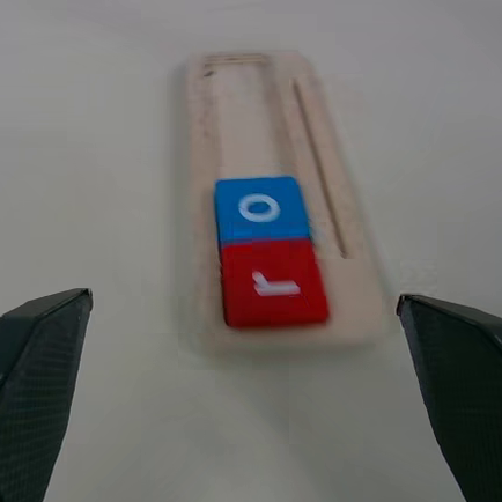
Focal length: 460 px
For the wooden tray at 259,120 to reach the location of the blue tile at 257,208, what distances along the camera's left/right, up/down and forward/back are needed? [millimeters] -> 5 mm to the left, 46 mm down, 46 mm back
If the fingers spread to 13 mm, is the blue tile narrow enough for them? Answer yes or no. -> No
